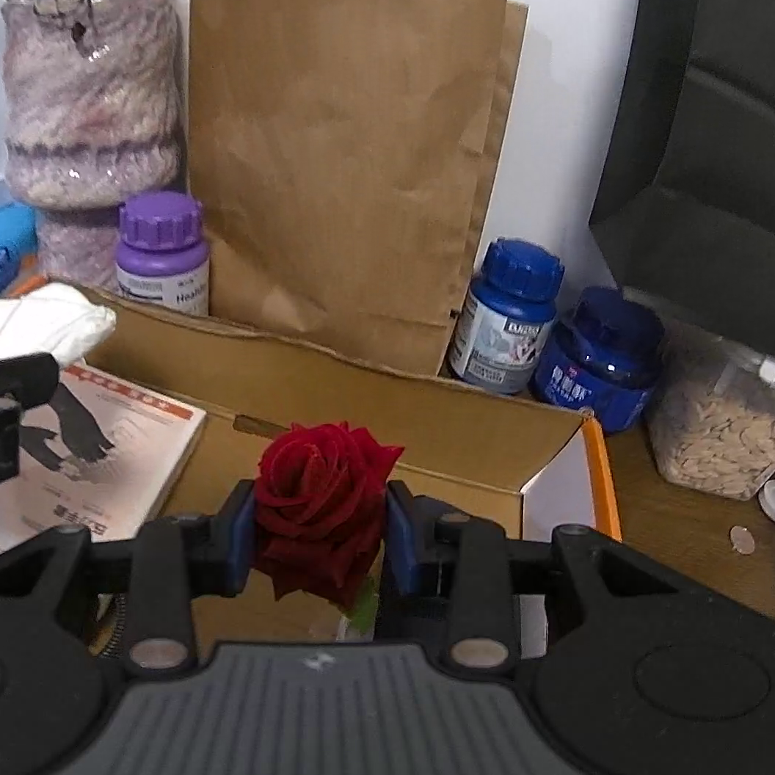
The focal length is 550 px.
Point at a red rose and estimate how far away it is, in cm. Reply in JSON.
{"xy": [321, 478], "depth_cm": 13.1}
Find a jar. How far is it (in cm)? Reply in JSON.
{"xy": [163, 254], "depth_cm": 32.5}
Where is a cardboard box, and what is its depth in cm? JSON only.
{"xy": [525, 465], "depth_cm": 28.6}
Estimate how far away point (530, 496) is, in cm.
28.4
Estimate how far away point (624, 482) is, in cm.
32.0
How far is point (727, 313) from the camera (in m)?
0.235
